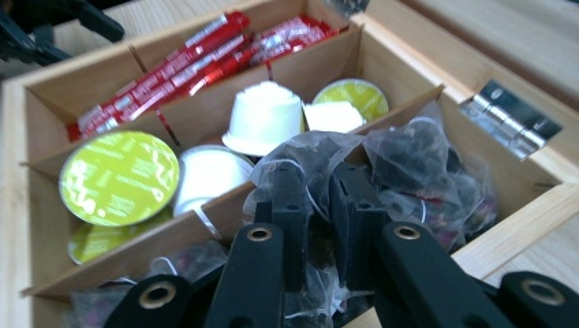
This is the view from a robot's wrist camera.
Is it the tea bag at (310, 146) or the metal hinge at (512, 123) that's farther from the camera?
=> The metal hinge
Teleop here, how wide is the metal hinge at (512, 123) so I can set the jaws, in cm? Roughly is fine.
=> 2cm
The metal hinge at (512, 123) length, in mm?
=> 37mm
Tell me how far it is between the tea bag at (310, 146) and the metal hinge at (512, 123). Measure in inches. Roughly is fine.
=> 4in
